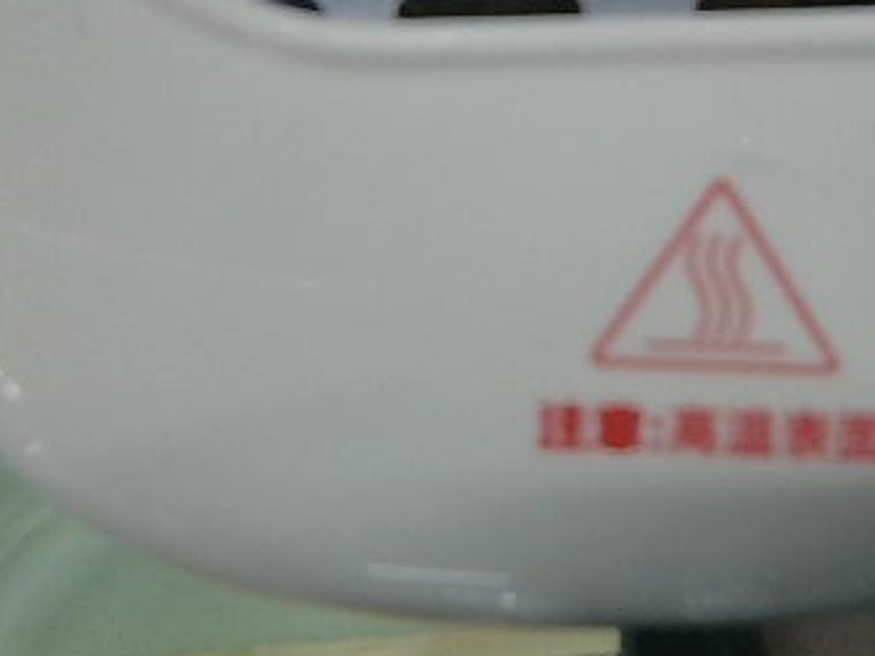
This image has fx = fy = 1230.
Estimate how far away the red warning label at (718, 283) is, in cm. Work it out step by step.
Actual size ≈ 1.4 cm
Endpoints: (715, 372), (722, 182)
Apparent size = √((722 - 715)² + (372 - 182)²) = 190 px
Depth = focal length × actual size / apparent size = 1230 × 1.4 / 190 = 9.1 cm
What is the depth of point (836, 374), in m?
0.089
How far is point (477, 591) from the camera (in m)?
0.094
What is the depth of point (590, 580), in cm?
9.3
